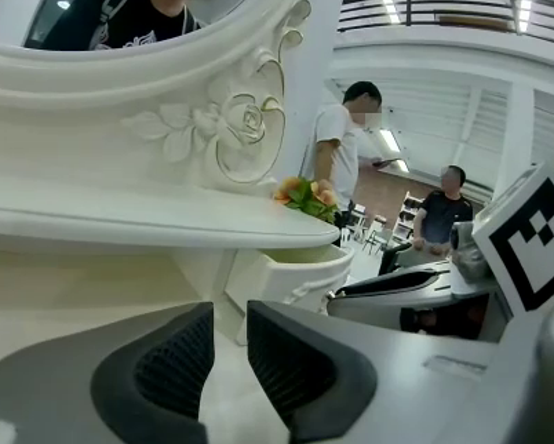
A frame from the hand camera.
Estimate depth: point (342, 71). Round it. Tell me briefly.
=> Looking through the camera, point (342, 71) is about 239 centimetres away.
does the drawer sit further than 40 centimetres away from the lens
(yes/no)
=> No
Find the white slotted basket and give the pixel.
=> I can't see the white slotted basket here.
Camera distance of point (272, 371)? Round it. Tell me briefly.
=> In camera coordinates, point (272, 371) has a depth of 9 centimetres.
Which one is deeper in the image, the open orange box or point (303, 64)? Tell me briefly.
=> This photo doesn't show any open orange box.
